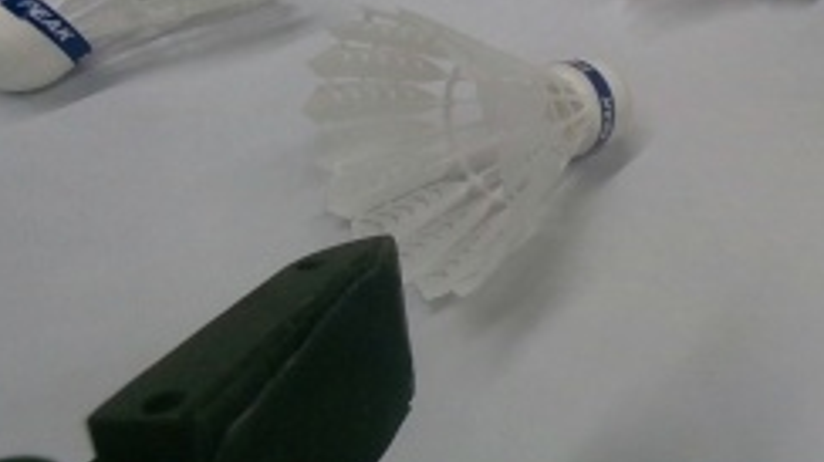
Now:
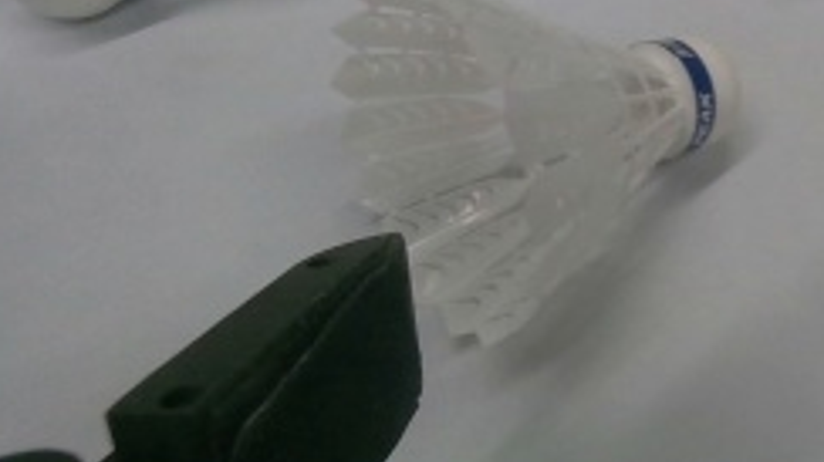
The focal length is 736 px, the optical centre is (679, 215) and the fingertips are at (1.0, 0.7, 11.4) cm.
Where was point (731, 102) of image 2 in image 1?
[625, 105]
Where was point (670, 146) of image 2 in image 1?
[582, 142]
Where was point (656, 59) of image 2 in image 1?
[566, 73]
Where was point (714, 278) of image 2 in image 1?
[631, 241]
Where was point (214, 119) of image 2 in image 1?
[177, 162]
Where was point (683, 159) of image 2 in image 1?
[591, 156]
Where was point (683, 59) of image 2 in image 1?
[586, 72]
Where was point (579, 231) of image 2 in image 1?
[521, 212]
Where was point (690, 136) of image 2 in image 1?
[597, 133]
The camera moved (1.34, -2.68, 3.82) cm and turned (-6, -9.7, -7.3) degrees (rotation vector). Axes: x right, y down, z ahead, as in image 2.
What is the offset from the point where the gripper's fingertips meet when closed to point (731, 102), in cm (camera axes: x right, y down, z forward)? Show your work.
Same point in image 1: (625, 105)
Lens distortion: small
With the camera's turn undone = (625, 105) rotated by (6, 9.7, 7.3) degrees = (770, 26)
Parallax in y = 26 − 102 = -76 px
Pixels from centre = 26 − 215 = -189 px
Depth = (focal length × move down − pixels from centre × move ahead) / parallax = (736 × (-2.68) − (-189) × 3.82) / (-76) = (-1972.48 − (-721.98)) / (-76) = -1250.5 / (-76) = 16.5 cm
Right of the camera = (x − centre x) × depth / focal length = (731 − 679) × 16.5 / 736 = 1.2 cm
Down from the camera = (y − centre y) × depth / focal length = (102 − 215) × 16.5 / 736 = -2.5 cm
From the fingertips = (right, down, depth) − fingertips = (1.2, -2.5, 16.5) − (1.0, 0.7, 11.4) = (0.2, -3.2, 5.1) cm
Between the fingers? no
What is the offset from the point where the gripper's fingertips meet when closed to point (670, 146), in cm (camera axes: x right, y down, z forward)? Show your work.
Same point in image 1: (582, 142)
Lens distortion: small
With the camera's turn undone = (582, 142) rotated by (6, 9.7, 7.3) degrees = (721, 60)
Parallax in y = 60 − 146 = -86 px
Pixels from centre = 60 − 215 = -155 px
Depth = (focal length × move down − pixels from centre × move ahead) / parallax = (736 × (-2.68) − (-155) × 3.82) / (-86) = (-1972.48 − (-592.1)) / (-86) = -1380.38 / (-86) = 16.1 cm
Right of the camera = (x − centre x) × depth / focal length = (670 − 679) × 16.1 / 736 = -0.2 cm
Down from the camera = (y − centre y) × depth / focal length = (146 − 215) × 16.1 / 736 = -1.5 cm
From the fingertips = (right, down, depth) − fingertips = (-0.2, -1.5, 16.1) − (1.0, 0.7, 11.4) = (-1.2, -2.2, 4.7) cm
Between the fingers? no
